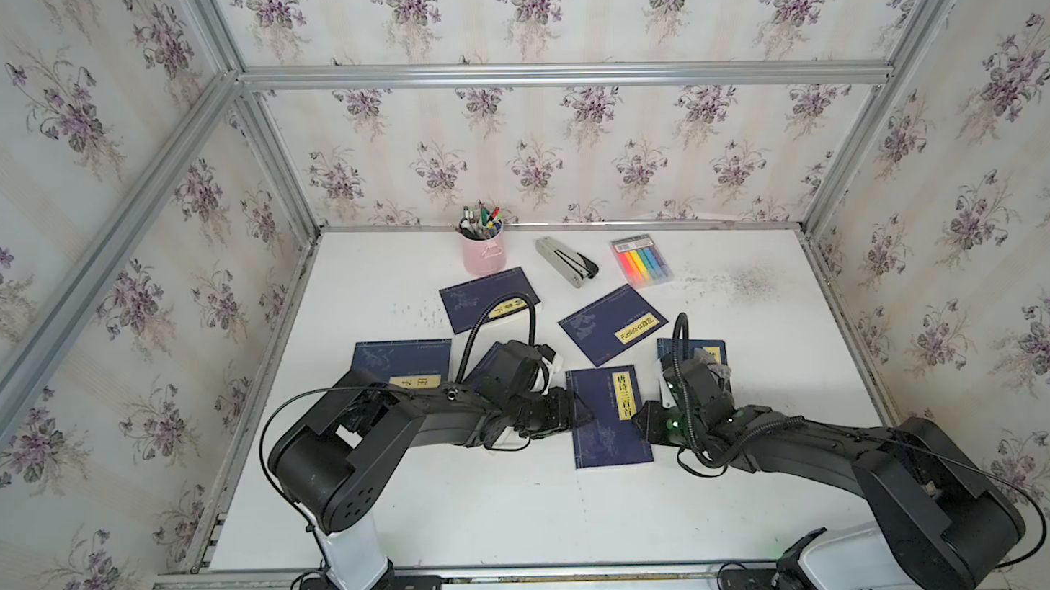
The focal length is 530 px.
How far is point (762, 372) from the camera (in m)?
0.983
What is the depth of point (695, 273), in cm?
116.0
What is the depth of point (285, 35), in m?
0.928
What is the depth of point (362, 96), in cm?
103.3
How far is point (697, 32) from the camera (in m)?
0.953
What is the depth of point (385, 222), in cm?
126.2
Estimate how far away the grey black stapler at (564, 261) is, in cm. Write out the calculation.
Actual span: about 15.5 cm
Edge pixels: (534, 245), (593, 277)
Span in the image = sqrt((593 - 534)^2 + (277 - 245)^2) = 67 px
Distance = focal length * actual span / span in the image = 530 * 15.5 / 67 = 122.6 cm
